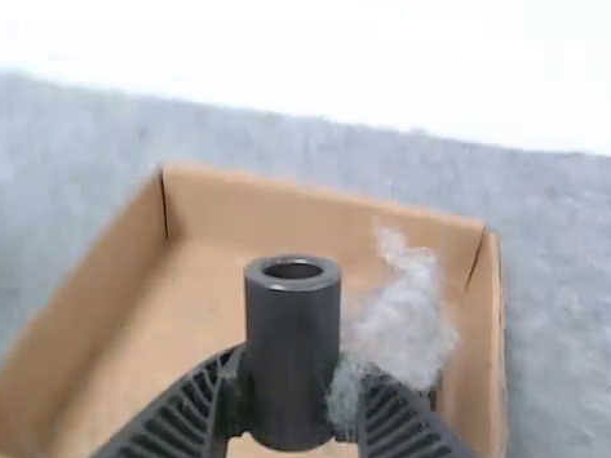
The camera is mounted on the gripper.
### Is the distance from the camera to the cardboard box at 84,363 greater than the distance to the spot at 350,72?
No

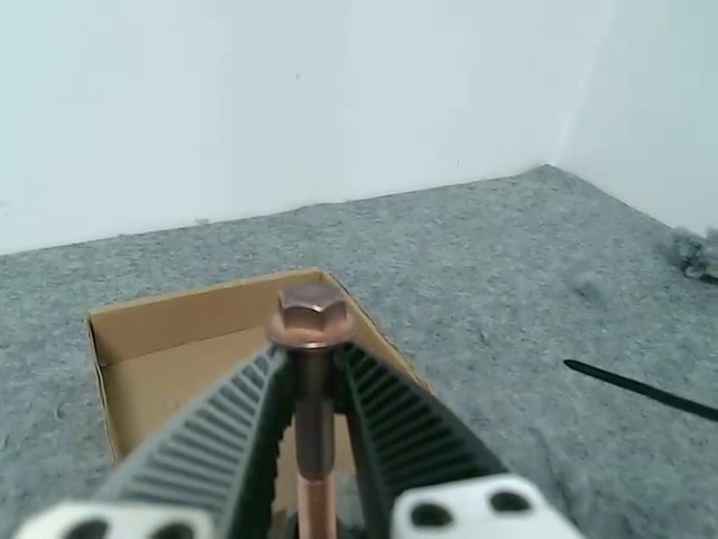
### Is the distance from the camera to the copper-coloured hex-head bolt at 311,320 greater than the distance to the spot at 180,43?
No

